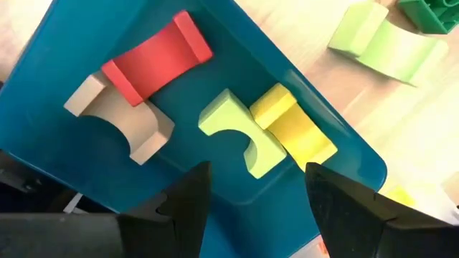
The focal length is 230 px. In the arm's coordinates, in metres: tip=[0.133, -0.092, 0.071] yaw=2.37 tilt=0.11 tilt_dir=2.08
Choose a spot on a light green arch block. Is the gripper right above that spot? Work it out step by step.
Light green arch block: at (404, 54)
Where the gripper would land: (239, 132)
Gap right in the image ≈ 0.112 m
Gap up in the image ≈ 0.049 m
Image right, in the arm's axes = (cos(yaw), sin(yaw)) = (cos(2.37), sin(2.37)) = (-0.717, 0.697)
Image up, in the arm's axes = (-sin(yaw), cos(yaw)) = (-0.697, -0.717)
Move = gap right · image right + gap up · image up = 0.112 · (-0.717, 0.697) + 0.049 · (-0.697, -0.717) = (-0.114, 0.043) m
Goal = tip + move = (0.133, -0.092) + (-0.114, 0.043) = (0.019, -0.049) m
Distance to move = √((-0.114)² + 0.043²) = 0.122 m
Lined up (within 0.02 m)? 0.122 ≥ 0.02, so no
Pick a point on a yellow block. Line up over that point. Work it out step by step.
Yellow block: at (277, 99)
Where the gripper would land: (239, 132)
Gap right in the image ≈ 0.025 m
Gap up in the image ≈ 0.022 m
Image right, in the arm's axes = (cos(yaw), sin(yaw)) = (cos(2.37), sin(2.37)) = (-0.717, 0.697)
Image up, in the arm's axes = (-sin(yaw), cos(yaw)) = (-0.697, -0.717)
Move = gap right · image right + gap up · image up = 0.025 · (-0.717, 0.697) + 0.022 · (-0.697, -0.717) = (-0.033, 0.002) m
Goal = tip + move = (0.133, -0.092) + (-0.033, 0.002) = (0.100, -0.090) m
Distance to move = √((-0.033)² + 0.002²) = 0.033 m
Lined up before the move (within 0.02 m)? 0.033 ≥ 0.02, so no
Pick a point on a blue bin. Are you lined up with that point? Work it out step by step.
Blue bin: at (262, 226)
Where the gripper would land: (239, 132)
Gap right in the image ≈ 0.021 m
Gap up in the image ≈ -0.087 m
Image right, in the arm's axes = (cos(yaw), sin(yaw)) = (cos(2.37), sin(2.37)) = (-0.717, 0.697)
Image up, in the arm's axes = (-sin(yaw), cos(yaw)) = (-0.697, -0.717)
Move = gap right · image right + gap up · image up = 0.021 · (-0.717, 0.697) + (-0.087) · (-0.697, -0.717) = (0.046, 0.077) m
Goal = tip + move = (0.133, -0.092) + (0.046, 0.077) = (0.179, -0.015) m
Distance to move = √(0.046² + 0.077²) = 0.090 m
Lined up (within 0.02 m)? 0.090 ≥ 0.02, so no
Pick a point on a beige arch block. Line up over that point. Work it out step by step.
Beige arch block: at (145, 126)
Where the gripper would land: (239, 132)
Gap right in the image ≈ -0.063 m
Gap up in the image ≈ 0.003 m
Image right, in the arm's axes = (cos(yaw), sin(yaw)) = (cos(2.37), sin(2.37)) = (-0.717, 0.697)
Image up, in the arm's axes = (-sin(yaw), cos(yaw)) = (-0.697, -0.717)
Move = gap right · image right + gap up · image up = -0.063 · (-0.717, 0.697) + 0.003 · (-0.697, -0.717) = (0.043, -0.046) m
Goal = tip + move = (0.133, -0.092) + (0.043, -0.046) = (0.176, -0.138) m
Distance to move = √(0.043² + (-0.046)²) = 0.063 m
Lined up before the move (within 0.02 m)? 0.063 ≥ 0.02, so no
